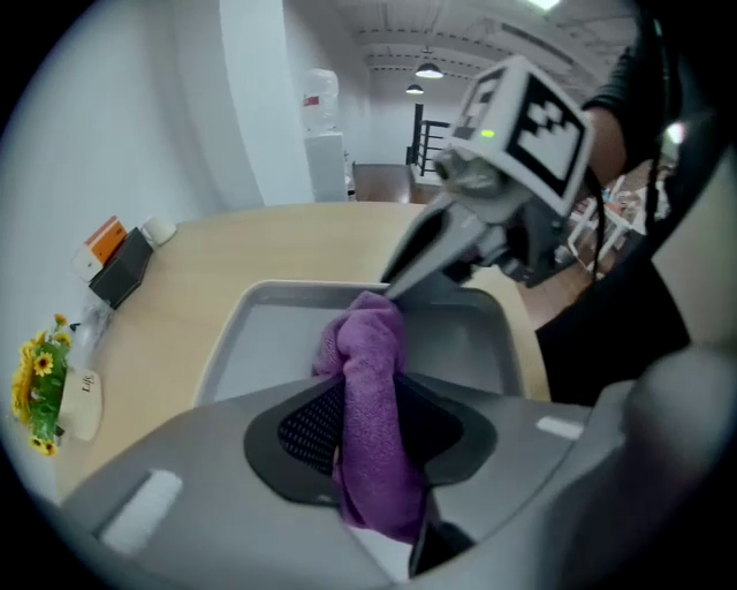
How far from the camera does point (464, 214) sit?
96mm

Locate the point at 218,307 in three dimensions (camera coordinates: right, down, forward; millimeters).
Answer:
(-201, 20, 188)

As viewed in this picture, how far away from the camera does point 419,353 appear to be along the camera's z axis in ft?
0.45

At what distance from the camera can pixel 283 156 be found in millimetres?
750

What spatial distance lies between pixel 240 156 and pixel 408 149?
409.1cm

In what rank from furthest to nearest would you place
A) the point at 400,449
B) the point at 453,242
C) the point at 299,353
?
the point at 299,353 > the point at 453,242 > the point at 400,449

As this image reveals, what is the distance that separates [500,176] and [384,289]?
0.12 metres

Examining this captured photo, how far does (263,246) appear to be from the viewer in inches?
10.50

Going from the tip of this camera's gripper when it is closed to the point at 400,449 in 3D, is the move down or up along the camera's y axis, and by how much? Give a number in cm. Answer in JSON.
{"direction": "down", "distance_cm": 2.5}

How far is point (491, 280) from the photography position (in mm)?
202

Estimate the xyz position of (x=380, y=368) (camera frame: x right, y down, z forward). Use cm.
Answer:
(0.6, 4.2, 9.2)

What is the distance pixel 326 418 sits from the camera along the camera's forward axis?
0.07 m

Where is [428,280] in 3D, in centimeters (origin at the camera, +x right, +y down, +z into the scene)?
(4.3, -0.8, 11.9)

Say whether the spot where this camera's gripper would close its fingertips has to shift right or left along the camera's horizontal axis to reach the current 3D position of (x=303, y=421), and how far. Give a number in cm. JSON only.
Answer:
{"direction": "left", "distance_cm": 3.3}

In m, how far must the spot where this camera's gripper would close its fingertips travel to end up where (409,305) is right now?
0.07

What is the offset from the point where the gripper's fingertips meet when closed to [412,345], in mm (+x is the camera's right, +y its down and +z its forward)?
(29, -8, 32)

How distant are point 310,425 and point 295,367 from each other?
0.273 feet

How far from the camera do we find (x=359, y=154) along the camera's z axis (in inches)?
129.81

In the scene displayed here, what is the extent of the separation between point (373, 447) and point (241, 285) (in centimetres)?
24.7

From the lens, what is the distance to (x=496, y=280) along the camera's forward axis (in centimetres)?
20.2

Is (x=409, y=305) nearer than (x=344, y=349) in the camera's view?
No

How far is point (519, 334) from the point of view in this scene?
0.509 feet

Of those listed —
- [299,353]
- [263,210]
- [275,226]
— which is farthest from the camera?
[263,210]

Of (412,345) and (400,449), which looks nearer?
(400,449)

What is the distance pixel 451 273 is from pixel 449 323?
2.43 inches

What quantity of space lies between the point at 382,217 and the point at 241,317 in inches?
10.85

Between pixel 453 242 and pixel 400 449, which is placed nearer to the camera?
pixel 400 449
